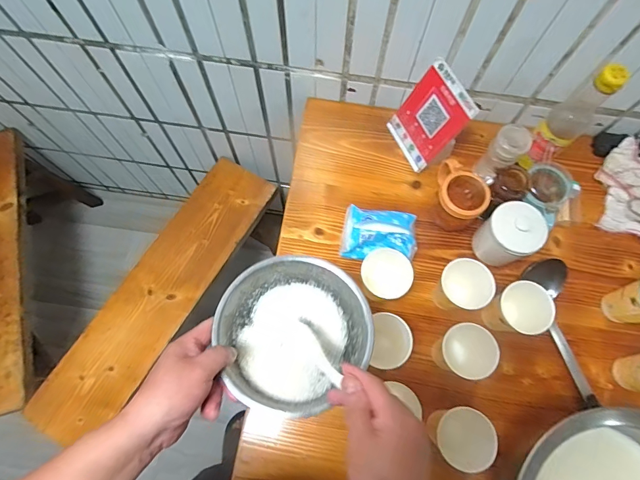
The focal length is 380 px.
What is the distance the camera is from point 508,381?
622 mm

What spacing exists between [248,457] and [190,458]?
764 mm

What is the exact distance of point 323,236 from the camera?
2.305ft

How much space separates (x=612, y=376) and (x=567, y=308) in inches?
4.82

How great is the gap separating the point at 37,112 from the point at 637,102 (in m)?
1.42

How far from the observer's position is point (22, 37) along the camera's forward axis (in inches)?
31.11

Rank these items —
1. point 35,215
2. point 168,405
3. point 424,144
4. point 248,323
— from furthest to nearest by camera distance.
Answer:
point 35,215 > point 424,144 > point 248,323 > point 168,405

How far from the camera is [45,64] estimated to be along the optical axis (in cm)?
85.8

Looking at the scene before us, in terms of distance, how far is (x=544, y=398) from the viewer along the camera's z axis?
622 millimetres

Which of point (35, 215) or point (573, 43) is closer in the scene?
point (573, 43)

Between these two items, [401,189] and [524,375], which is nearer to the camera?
[524,375]

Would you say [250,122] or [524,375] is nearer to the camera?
[524,375]

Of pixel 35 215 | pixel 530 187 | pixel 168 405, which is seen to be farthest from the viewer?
pixel 35 215

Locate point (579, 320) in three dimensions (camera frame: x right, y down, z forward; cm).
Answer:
(45.2, 14.0, 66.0)

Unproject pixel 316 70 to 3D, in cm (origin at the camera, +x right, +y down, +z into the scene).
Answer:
(-0.6, -32.8, 73.2)

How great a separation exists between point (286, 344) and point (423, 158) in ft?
1.46

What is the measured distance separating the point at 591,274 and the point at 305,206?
53.4 cm

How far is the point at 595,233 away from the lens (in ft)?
2.29

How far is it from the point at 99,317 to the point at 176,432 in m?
0.72

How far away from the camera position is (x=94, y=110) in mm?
991

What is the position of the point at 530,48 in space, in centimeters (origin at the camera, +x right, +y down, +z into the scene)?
(34.4, -31.3, 61.9)

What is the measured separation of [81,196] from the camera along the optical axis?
1.45 metres

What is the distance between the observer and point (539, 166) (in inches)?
25.67
